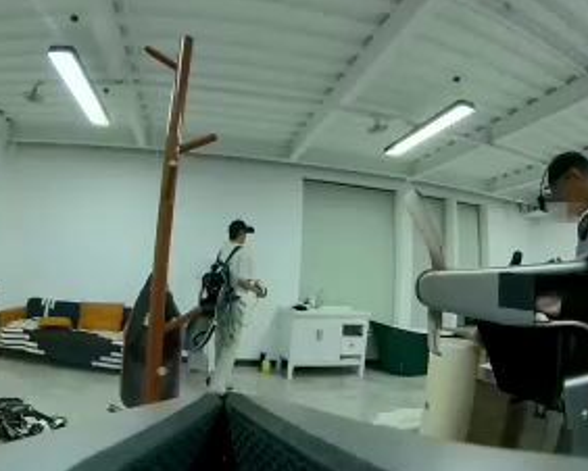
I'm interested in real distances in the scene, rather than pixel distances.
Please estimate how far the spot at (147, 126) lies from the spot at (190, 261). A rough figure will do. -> Roughly 2.4 meters
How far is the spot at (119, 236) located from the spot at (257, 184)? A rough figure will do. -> Roughly 2.5 meters
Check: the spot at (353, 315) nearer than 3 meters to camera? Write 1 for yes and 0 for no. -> 0
